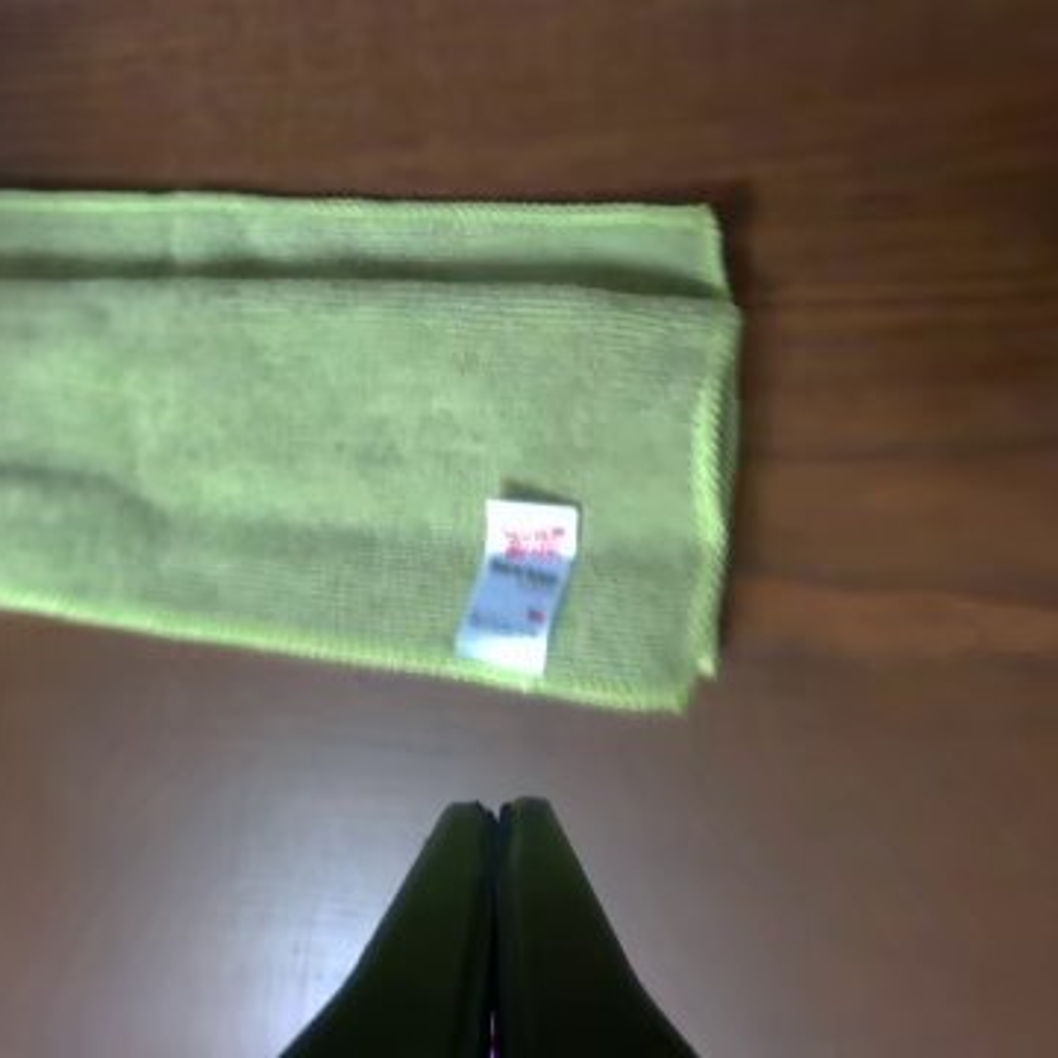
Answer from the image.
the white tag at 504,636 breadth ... 0.8 in
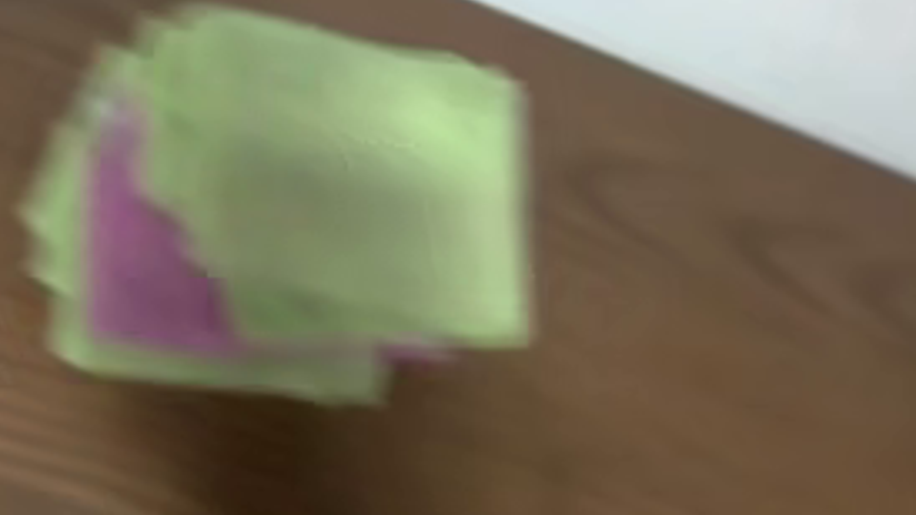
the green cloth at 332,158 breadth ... 6.2 in
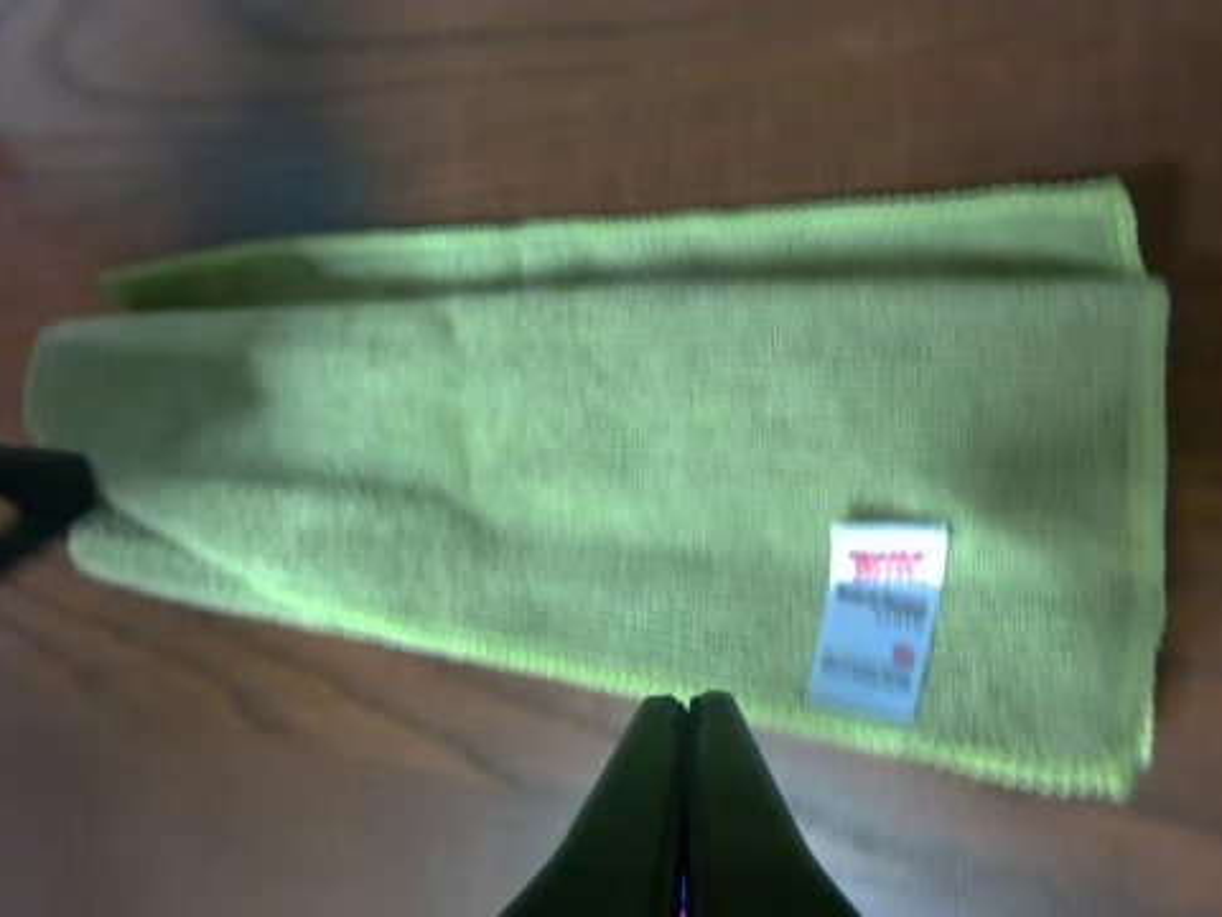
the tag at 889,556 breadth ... 0.8 in
